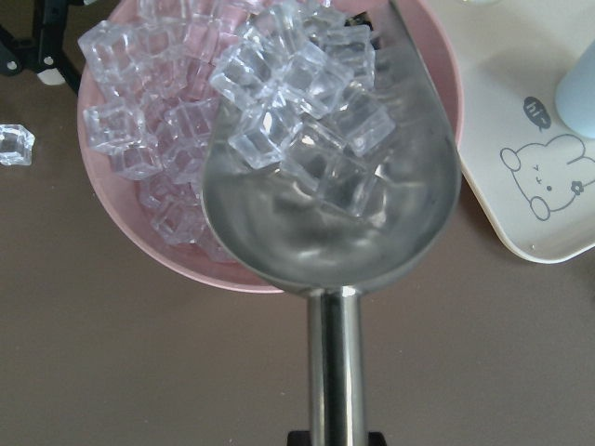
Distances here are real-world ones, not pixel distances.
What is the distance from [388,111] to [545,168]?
0.703 feet

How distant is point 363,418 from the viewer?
0.378ft

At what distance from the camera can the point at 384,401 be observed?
0.924 ft

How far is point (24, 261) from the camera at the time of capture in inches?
11.77

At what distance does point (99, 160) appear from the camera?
0.219m

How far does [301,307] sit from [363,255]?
168mm

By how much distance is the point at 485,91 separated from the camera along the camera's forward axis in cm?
32.9

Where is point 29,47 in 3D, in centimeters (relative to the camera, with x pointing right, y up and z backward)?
(-15.2, 9.8, -24.2)

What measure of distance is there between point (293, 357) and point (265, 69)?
7.60 inches

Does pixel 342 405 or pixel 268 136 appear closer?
pixel 342 405

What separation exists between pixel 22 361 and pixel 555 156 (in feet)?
1.315

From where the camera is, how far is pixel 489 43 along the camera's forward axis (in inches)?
13.30

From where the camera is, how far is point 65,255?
0.300 meters

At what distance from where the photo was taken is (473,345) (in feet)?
0.950

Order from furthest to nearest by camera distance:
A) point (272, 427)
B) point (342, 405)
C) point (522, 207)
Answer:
point (522, 207), point (272, 427), point (342, 405)

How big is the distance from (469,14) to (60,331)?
1.265 ft

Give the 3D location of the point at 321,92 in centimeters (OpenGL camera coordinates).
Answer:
(0.8, 4.9, -16.2)

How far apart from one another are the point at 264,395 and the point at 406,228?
0.188 metres

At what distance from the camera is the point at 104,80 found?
0.226m

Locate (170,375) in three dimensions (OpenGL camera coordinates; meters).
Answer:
(-0.084, -0.102, -0.284)

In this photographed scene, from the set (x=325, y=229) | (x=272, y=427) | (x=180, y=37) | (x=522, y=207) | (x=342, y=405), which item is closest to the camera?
(x=342, y=405)

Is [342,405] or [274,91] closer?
[342,405]

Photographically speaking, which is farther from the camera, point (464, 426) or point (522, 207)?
point (522, 207)
